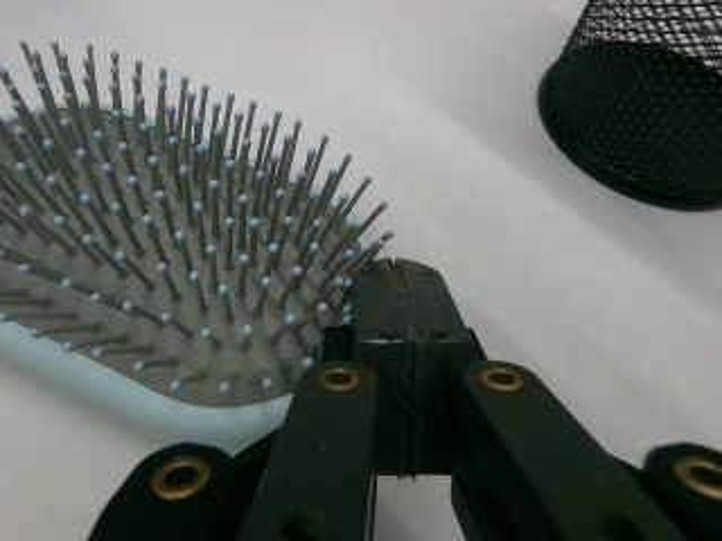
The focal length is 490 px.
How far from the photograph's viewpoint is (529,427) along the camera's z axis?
0.058 meters

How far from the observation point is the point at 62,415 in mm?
107

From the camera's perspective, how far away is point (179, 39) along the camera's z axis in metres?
0.180

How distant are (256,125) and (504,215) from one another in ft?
0.280

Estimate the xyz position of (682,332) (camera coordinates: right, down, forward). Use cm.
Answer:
(8.9, 1.7, 13.8)

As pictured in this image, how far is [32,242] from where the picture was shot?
90mm

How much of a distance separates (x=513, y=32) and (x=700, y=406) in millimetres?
158

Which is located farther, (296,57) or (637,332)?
(296,57)

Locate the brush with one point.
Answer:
(116, 264)

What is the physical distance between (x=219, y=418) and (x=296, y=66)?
13.5cm

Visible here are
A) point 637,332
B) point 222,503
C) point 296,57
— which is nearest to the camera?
point 222,503

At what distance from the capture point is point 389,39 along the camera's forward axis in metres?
0.194

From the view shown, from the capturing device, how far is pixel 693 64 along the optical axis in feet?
0.438

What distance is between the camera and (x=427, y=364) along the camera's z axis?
2.92 inches

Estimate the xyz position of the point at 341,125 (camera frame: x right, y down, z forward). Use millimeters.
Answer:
(-7, -49, 166)

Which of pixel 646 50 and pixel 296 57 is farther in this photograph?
pixel 296 57

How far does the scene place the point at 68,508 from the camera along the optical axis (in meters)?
0.098

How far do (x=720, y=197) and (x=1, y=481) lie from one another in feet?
0.695
